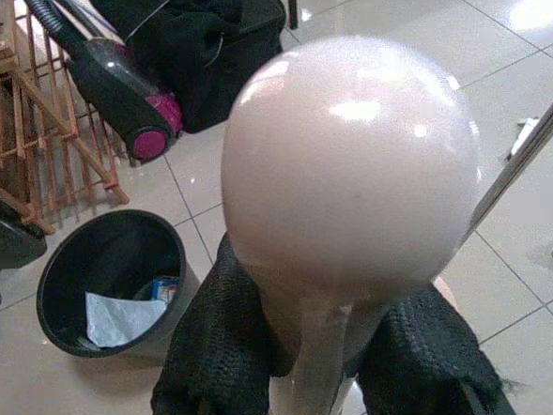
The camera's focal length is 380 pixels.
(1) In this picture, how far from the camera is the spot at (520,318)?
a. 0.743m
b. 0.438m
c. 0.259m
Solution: a. 0.743m
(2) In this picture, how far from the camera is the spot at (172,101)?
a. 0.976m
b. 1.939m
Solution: a. 0.976m
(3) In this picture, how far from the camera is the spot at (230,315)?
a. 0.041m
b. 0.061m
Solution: b. 0.061m
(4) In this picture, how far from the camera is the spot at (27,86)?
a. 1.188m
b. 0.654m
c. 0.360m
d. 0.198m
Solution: b. 0.654m
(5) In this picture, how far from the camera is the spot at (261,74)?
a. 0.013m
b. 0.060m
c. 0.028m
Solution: b. 0.060m
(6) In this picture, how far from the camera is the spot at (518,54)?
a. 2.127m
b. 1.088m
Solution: b. 1.088m
